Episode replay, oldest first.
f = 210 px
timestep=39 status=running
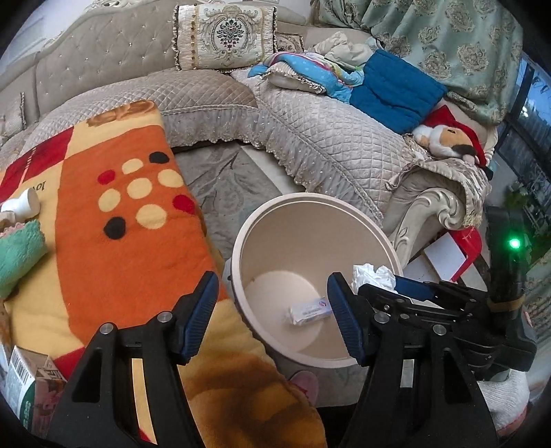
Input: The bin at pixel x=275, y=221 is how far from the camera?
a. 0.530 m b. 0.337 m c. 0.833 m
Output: b.
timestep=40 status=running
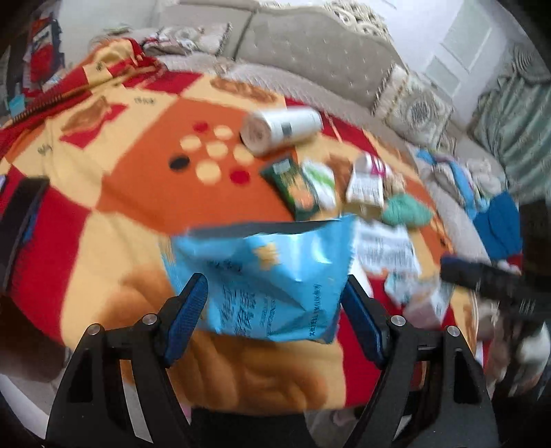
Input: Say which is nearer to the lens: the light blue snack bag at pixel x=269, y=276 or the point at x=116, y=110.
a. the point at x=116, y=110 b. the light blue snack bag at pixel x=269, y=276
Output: b.
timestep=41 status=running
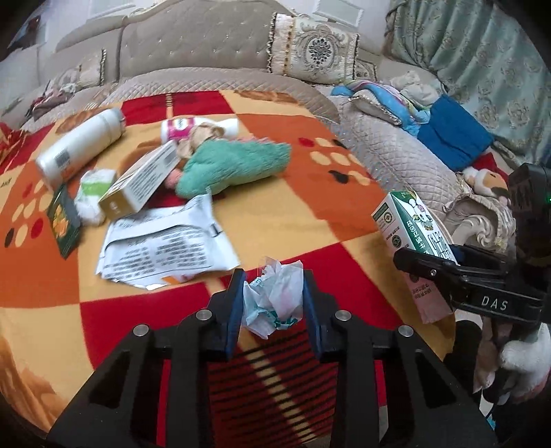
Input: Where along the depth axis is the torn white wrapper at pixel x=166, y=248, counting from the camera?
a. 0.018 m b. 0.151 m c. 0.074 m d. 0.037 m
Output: b.
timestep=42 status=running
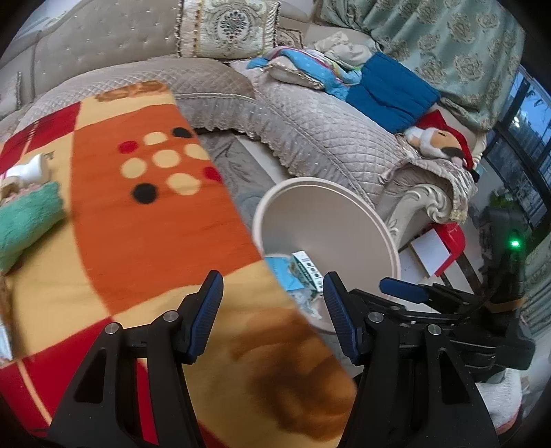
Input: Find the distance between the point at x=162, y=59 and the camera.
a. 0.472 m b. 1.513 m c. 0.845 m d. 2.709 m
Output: c.
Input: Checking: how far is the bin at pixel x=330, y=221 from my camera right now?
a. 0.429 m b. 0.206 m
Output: a.
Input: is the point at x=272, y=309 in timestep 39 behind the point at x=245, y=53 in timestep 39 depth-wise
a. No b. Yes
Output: a.
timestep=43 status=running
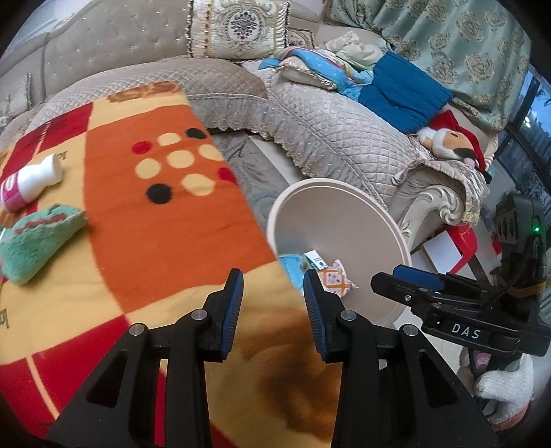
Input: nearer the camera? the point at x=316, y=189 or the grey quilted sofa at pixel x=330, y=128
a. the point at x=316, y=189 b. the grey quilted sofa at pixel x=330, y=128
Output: a.
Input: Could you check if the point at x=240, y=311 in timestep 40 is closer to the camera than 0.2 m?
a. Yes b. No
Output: a.
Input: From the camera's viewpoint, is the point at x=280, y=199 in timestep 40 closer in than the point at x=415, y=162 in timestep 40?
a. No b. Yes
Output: b.
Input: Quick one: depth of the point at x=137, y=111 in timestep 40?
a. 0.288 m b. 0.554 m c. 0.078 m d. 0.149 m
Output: a.
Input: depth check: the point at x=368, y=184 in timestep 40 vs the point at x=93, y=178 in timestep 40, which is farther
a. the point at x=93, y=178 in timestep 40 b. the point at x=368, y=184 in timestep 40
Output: b.
